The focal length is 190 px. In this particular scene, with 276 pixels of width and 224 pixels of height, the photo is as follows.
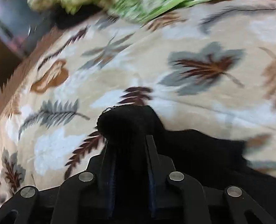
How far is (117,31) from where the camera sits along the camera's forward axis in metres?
0.486

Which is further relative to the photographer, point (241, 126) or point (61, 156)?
point (61, 156)

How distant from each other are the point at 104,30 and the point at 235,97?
413 millimetres

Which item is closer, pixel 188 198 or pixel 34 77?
pixel 188 198

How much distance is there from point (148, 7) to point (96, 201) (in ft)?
1.510

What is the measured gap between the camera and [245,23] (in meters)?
0.334

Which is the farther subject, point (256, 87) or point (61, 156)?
point (61, 156)

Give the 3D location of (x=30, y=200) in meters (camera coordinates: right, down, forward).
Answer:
(-0.041, 0.036, 0.061)

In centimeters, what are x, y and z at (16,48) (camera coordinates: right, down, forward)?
(-69.8, -34.9, 89.6)

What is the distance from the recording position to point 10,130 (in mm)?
441

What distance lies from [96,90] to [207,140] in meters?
0.232

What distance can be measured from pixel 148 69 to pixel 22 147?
1.101ft

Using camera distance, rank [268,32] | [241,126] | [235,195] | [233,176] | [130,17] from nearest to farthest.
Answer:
1. [235,195]
2. [233,176]
3. [241,126]
4. [268,32]
5. [130,17]

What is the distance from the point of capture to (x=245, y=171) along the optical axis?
191 millimetres

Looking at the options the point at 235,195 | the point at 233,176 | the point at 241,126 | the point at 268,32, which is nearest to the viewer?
the point at 235,195

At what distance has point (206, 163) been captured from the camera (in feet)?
0.711

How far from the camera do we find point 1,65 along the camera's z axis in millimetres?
845

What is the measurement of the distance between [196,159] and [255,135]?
0.314 feet

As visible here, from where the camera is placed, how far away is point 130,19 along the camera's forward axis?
485mm

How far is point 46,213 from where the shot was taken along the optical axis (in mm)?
65

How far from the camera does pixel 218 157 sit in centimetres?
21.8

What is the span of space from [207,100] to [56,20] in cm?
64.3

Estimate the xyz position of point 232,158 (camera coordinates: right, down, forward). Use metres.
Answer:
(0.115, 0.060, 0.211)
